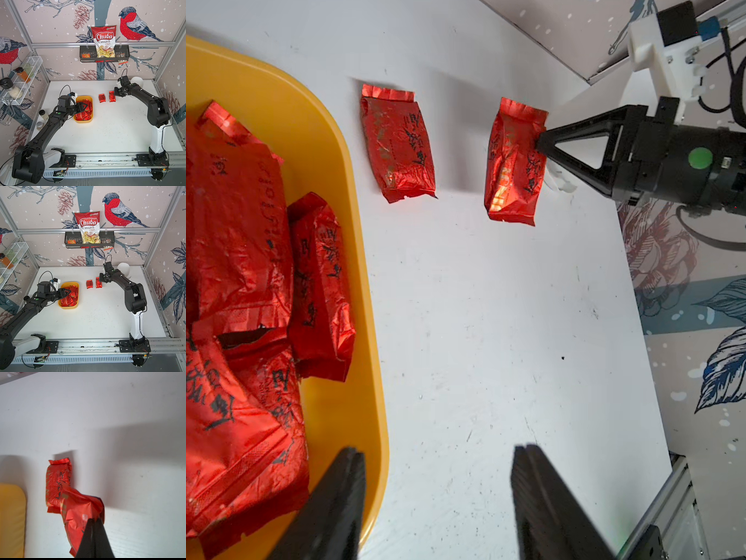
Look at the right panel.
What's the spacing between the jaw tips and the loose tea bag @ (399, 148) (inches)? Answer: 10.2 inches
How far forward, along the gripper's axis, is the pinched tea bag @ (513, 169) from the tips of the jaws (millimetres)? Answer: 264 millimetres
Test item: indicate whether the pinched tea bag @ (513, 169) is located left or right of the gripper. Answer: Right
